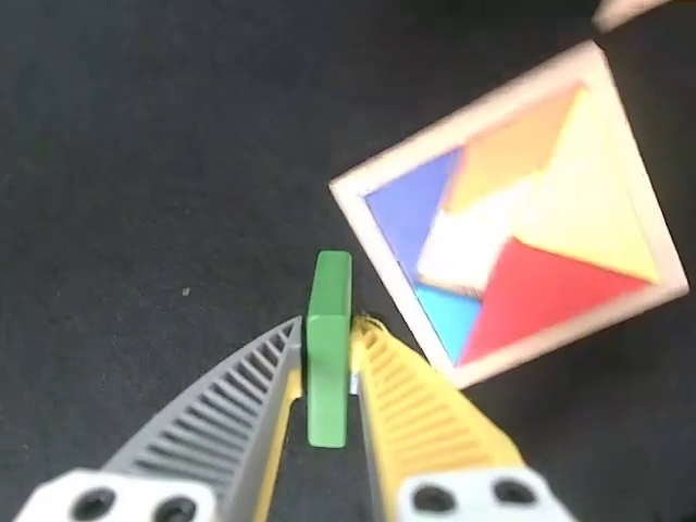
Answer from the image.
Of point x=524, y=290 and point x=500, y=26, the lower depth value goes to point x=500, y=26.
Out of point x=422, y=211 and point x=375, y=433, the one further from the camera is point x=422, y=211.
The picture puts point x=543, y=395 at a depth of 9.9 in.
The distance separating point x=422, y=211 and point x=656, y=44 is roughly 4.4 in.
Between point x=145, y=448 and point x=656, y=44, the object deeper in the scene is point x=656, y=44.
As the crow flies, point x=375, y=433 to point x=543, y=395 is 7.6 in.
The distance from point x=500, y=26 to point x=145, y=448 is 7.6 in.
